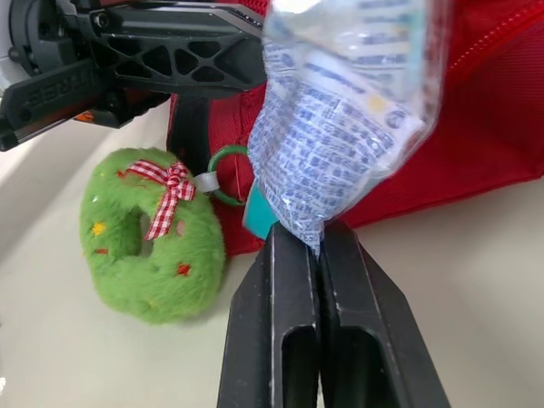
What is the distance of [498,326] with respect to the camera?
0.085 m

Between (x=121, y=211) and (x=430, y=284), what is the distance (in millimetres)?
118

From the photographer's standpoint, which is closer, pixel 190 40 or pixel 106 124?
pixel 190 40

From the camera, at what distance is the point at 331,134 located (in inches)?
2.64

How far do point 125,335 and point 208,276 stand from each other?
0.046 m

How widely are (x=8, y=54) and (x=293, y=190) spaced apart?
12.6 cm

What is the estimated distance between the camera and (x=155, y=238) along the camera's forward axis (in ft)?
0.441

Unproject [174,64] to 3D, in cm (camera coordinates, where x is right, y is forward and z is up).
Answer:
(-3.2, 11.6, 4.6)

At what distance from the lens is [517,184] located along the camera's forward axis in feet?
0.314

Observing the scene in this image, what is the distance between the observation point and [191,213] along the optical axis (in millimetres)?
131

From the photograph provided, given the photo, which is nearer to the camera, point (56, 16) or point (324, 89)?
point (324, 89)

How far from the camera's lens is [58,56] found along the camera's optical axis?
0.398 feet

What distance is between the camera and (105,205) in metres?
0.146

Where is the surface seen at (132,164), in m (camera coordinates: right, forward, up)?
(-0.056, 0.142, 0.016)

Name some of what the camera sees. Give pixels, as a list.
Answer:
- small ring [214, 164]

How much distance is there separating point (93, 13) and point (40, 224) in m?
0.142

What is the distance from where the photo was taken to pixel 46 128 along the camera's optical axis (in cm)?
12.2

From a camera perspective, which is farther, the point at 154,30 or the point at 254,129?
the point at 154,30
